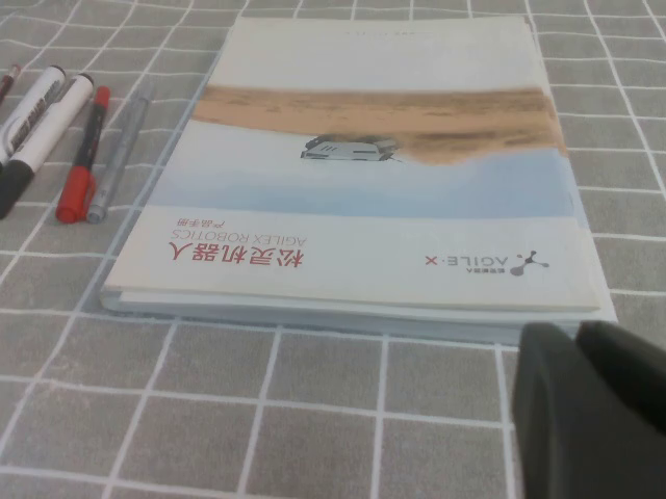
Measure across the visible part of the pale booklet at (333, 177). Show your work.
Real size ≈ 21.2 cm
Opposite edges: (160, 178), (571, 176)
Apparent size = sqrt((571 - 160)^2 + (178 - 176)^2) = 411 px
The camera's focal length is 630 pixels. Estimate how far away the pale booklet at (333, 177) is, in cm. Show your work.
Distance from the camera = focal length * real size / apparent size = 630 * 21.2 / 411 = 32.5 cm
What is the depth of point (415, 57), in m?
0.424
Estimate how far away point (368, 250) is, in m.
0.289
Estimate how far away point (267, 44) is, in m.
0.449
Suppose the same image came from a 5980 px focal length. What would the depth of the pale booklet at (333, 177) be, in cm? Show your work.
Distance from the camera = focal length * real size / apparent size = 5980 * 21.2 / 411 = 308.5 cm
